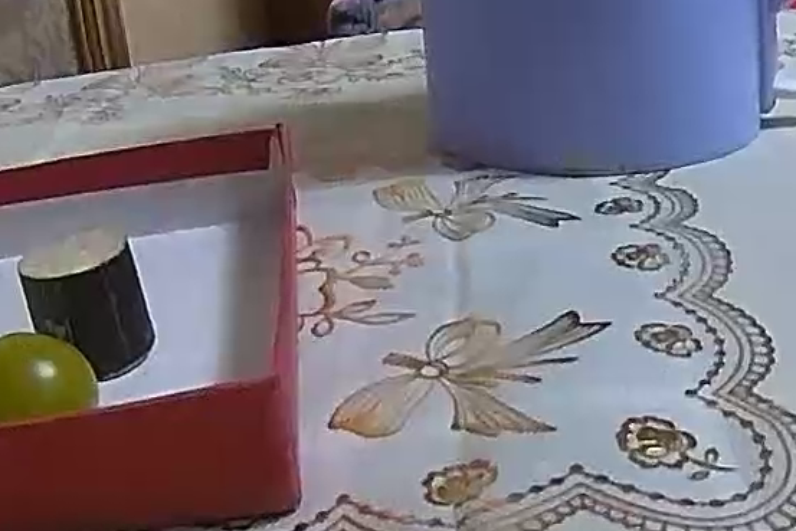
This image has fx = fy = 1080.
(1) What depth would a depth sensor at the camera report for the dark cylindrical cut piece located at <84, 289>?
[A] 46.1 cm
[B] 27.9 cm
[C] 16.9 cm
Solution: B
